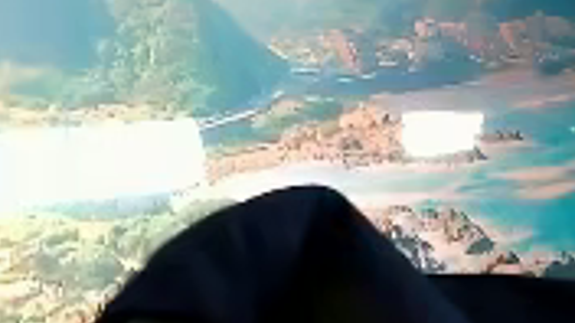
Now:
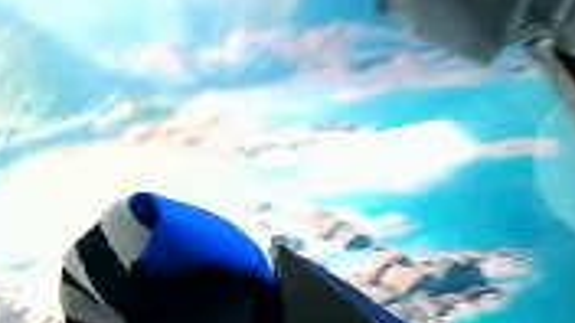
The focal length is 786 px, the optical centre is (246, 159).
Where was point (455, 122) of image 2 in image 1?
out of view
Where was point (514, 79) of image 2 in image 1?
out of view
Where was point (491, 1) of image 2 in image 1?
out of view
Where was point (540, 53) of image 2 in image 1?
out of view
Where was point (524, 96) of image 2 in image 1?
out of view
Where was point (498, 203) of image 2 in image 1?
out of view
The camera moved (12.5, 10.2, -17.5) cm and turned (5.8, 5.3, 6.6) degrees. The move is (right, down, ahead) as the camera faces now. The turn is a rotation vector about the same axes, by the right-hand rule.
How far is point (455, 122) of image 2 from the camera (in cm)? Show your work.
Match in image 1: out of view, so can't triangulate
Depth by eye ≈ 96.6 cm
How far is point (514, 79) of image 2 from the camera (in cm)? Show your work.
Match in image 1: out of view, so can't triangulate
Depth by eye ≈ 108.2 cm
